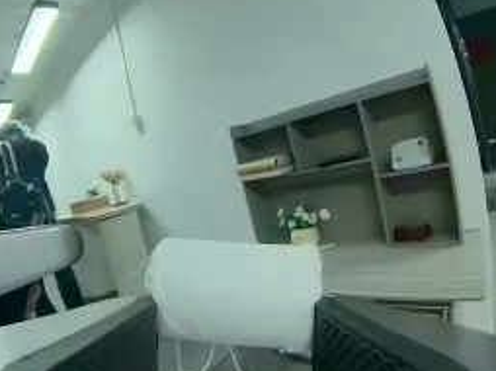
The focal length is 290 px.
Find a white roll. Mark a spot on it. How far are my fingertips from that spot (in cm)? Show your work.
Where the fingertips would meet: at (223, 291), depth ≈ 10.7 cm
White roll: at (217, 293), depth ≈ 8.7 cm
Forward = object depth - fingertip depth = 8.7 - 10.7 = -2.0 cm
Right of the fingertips ≈ -0.1 cm
Down from the fingertips ≈ -0.9 cm
Straight-line distance = √(forward² + right² + down²) = √((-2.0)² + (-0.1)² + (-0.9)²) = 2.2 cm
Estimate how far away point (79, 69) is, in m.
2.574
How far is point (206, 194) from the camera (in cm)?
170.2
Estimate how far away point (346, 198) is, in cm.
117.2
